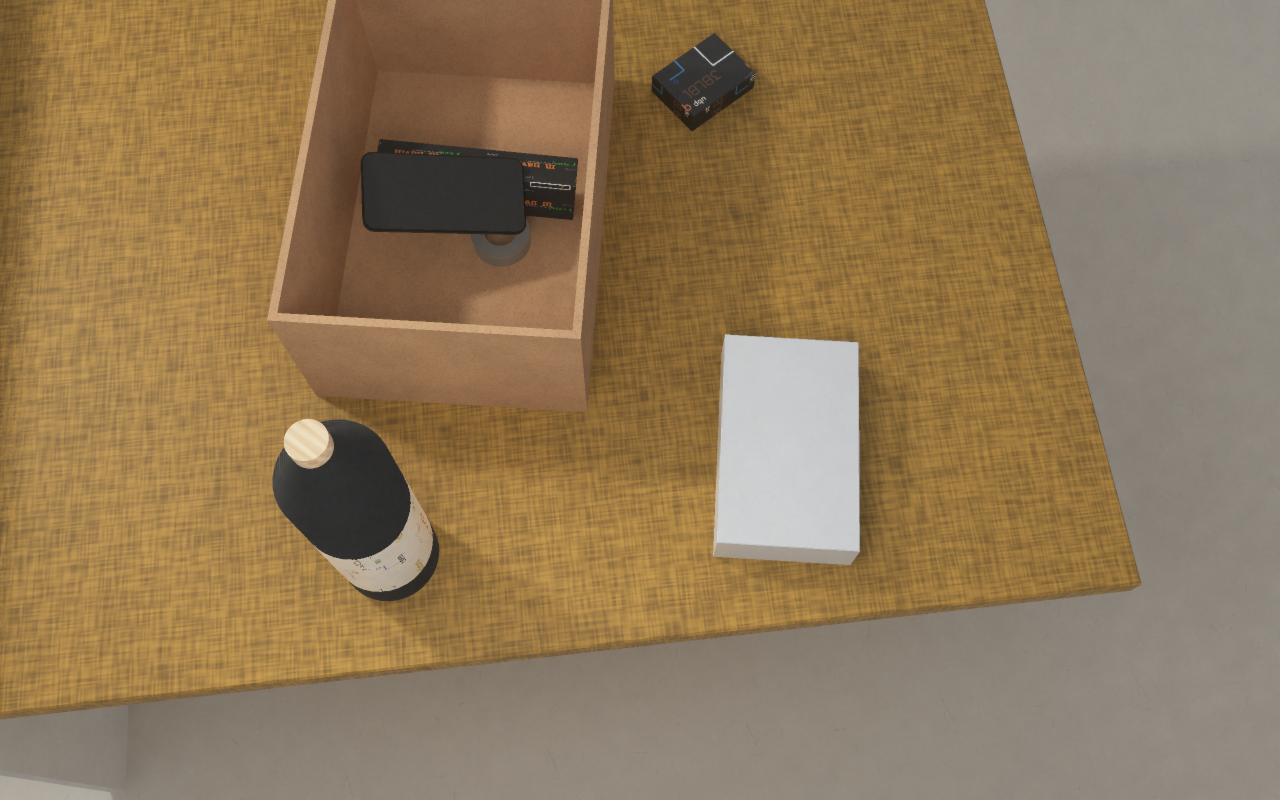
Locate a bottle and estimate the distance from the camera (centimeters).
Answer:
(355, 507), 86.2 centimeters

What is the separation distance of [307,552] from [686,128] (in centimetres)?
57.7

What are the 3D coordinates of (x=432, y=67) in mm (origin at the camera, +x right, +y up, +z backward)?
(-219, 352, -1279)

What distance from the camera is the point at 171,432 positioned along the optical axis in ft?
3.751

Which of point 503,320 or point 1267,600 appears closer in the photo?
point 503,320

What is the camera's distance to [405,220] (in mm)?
1124

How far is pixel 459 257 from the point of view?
121.0 cm

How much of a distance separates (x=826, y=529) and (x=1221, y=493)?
1013 mm

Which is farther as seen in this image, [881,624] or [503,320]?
[881,624]

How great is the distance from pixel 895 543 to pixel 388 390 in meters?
0.491

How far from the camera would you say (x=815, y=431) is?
1.095 meters

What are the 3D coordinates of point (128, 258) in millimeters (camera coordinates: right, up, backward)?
(-512, 142, -1210)

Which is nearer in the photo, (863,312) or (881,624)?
(863,312)

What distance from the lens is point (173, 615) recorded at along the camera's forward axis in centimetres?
108.1

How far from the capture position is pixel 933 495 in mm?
1127

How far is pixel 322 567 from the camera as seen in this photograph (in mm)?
1097

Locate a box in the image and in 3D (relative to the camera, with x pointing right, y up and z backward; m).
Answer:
(703, 81), at (0.066, 0.332, -1.260)

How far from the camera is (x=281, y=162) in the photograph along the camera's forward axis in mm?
1252

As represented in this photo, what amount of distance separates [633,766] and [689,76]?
922 mm
